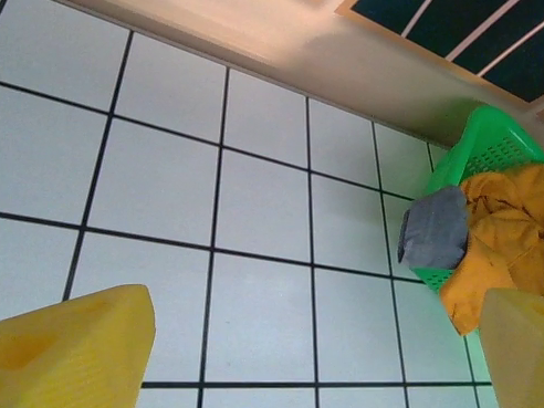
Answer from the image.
Input: Please determine how far apart the basket seen at x=490, y=139 and the grey t-shirt seen at x=433, y=228 are. I need it in cm. Answer in a sentence.
Output: The distance of the basket from the grey t-shirt seen at x=433, y=228 is about 23.5 centimeters.
Input: How far away does the basket sit from the point where this was shot, in cm? Tell me briefly.
Output: From the lens, the basket is about 56.8 centimeters away.
Input: Tell me how wide the grey t-shirt seen at x=433, y=228 is. I need it in cm. Answer in a sentence.
Output: Side to side, the width of the grey t-shirt seen at x=433, y=228 is about 5.7 centimeters.
Input: Pick the farther one: the mustard-orange t-shirt seen at x=522, y=234 or the grey t-shirt seen at x=433, y=228. Answer in a sentence.
Output: Comparing the grey t-shirt seen at x=433, y=228 and the mustard-orange t-shirt seen at x=522, y=234, the more distant object is the mustard-orange t-shirt.
